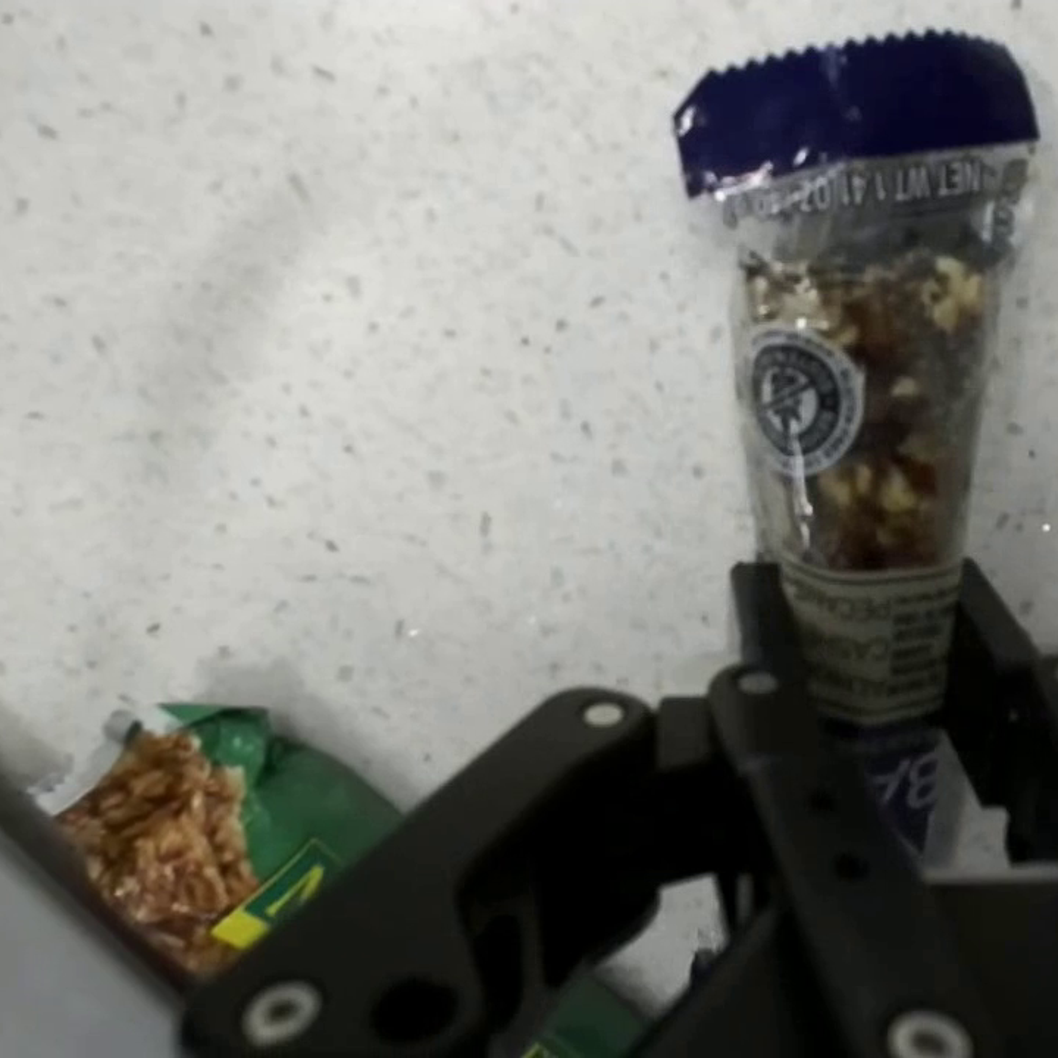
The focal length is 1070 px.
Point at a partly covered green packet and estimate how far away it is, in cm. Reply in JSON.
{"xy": [219, 847], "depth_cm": 17.4}
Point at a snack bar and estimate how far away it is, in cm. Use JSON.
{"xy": [867, 413], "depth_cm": 13.6}
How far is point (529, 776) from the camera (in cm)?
10.8
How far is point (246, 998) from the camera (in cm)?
8.0
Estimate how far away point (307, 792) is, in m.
0.180
